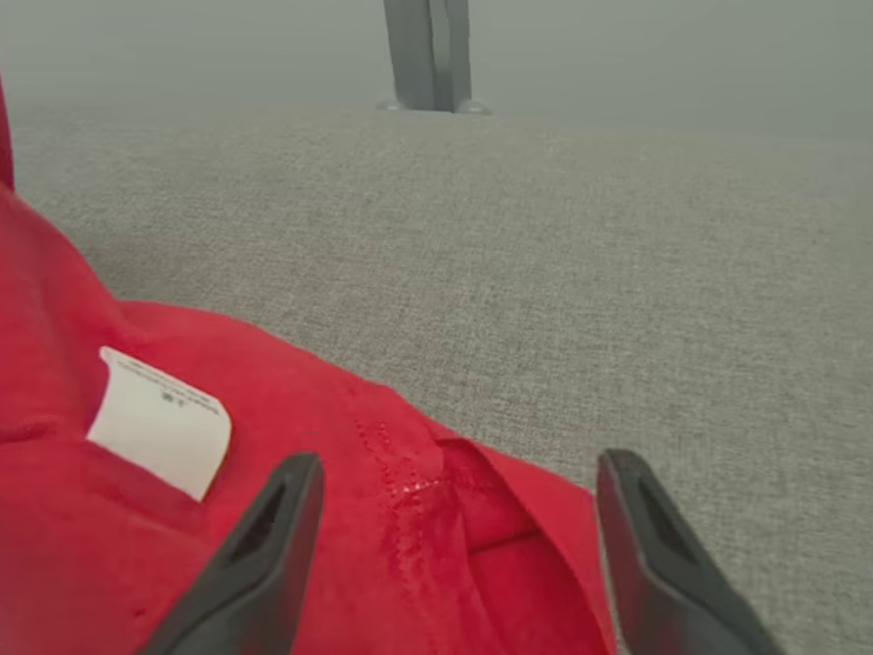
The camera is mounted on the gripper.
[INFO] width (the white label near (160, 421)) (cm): 2.4
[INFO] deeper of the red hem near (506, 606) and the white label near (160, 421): red hem
